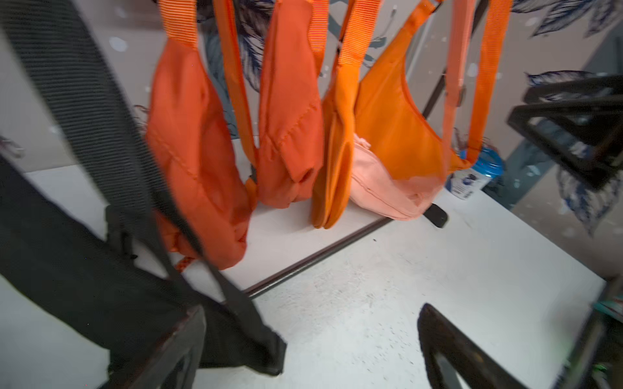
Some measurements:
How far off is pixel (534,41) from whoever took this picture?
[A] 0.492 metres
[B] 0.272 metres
A
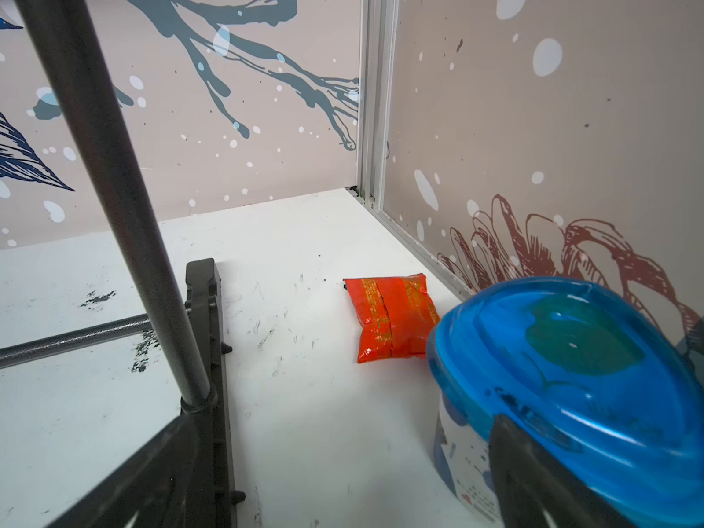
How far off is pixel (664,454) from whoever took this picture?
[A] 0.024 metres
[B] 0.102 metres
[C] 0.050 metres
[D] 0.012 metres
B
